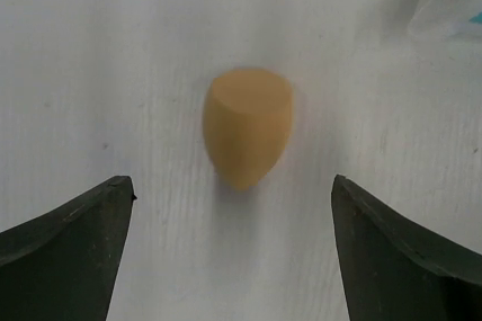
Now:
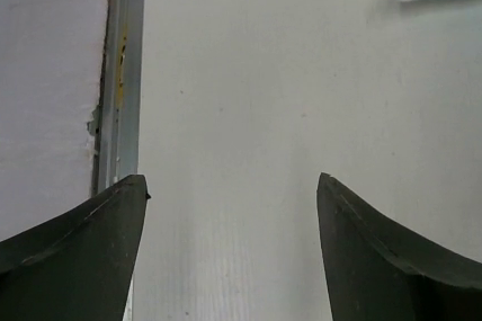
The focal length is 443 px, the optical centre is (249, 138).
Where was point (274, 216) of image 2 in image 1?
[167, 318]
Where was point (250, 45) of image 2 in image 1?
[160, 42]
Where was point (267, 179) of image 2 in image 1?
[163, 266]
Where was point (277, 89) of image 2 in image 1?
[194, 129]
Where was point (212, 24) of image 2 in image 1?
out of view
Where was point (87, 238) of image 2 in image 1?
on the gripper
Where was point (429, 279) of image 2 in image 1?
on the gripper
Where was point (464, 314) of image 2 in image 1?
on the gripper
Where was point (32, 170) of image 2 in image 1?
out of view
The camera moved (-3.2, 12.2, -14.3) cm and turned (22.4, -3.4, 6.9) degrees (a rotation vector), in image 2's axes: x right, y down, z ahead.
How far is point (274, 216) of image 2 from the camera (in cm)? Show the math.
Match in image 1: (167, 318)
Lens distortion: small
Without the rotation = (167, 318) rotated by (-22.4, 3.4, -6.9) degrees = (215, 581)
Disparity in y = 581 − 216 = 365 px
Pixels from centre = 581 − 138 = 443 px
Depth = (focal length × move down − pixels from centre × move ahead) / disparity = (443 × 12.2 − 443 × (-14.3)) / 365 = (5404.6 − (-6334.9)) / 365 = 11739.5 / 365 = 32.2 cm
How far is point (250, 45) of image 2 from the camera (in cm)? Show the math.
Match in image 1: (160, 42)
Lens distortion: small
Without the rotation = (160, 42) rotated by (-22.4, 3.4, -6.9) degrees = (187, 227)
Disparity in y = 227 − 45 = 182 px
Pixels from centre = 227 − 138 = 89 px
Depth = (focal length × move down − pixels from centre × move ahead) / disparity = (443 × 12.2 − 89 × (-14.3)) / 182 = (5404.6 − (-1272.7)) / 182 = 6677.3 / 182 = 36.7 cm
